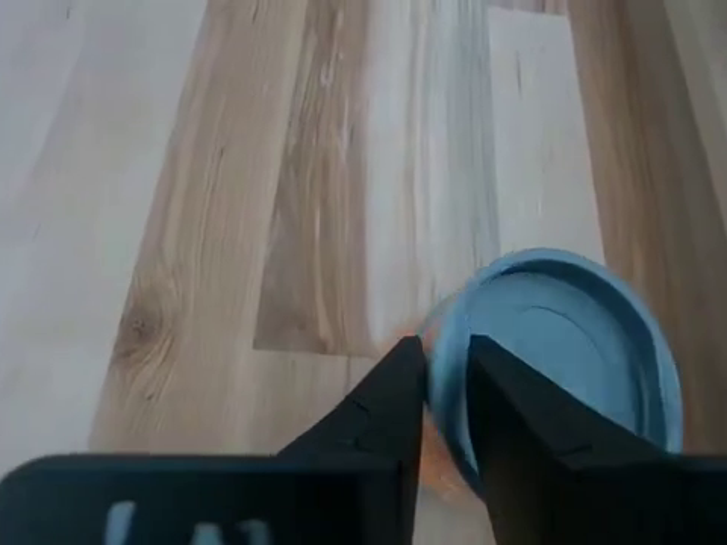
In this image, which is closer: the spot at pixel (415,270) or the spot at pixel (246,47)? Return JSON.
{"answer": "spot at pixel (415,270)"}
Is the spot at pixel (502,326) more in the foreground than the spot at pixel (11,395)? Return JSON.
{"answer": true}
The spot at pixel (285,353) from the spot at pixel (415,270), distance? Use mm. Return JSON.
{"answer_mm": 56}
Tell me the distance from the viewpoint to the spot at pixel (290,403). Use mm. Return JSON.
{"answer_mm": 162}
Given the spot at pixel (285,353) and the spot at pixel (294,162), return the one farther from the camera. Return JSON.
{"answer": "spot at pixel (294,162)"}
